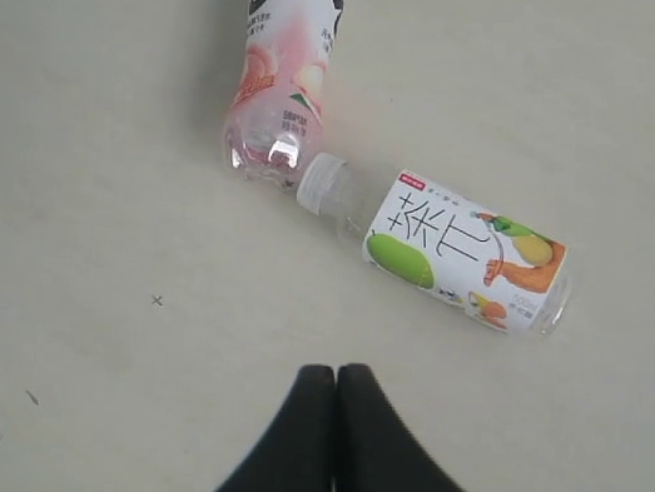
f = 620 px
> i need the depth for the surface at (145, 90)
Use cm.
47.6 centimeters.
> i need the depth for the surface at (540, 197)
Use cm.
43.4 centimeters.
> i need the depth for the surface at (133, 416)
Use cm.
42.4 centimeters.
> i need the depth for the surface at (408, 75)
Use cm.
46.2 centimeters.
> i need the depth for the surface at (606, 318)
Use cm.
41.3 centimeters.
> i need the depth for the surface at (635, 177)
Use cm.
43.2 centimeters.
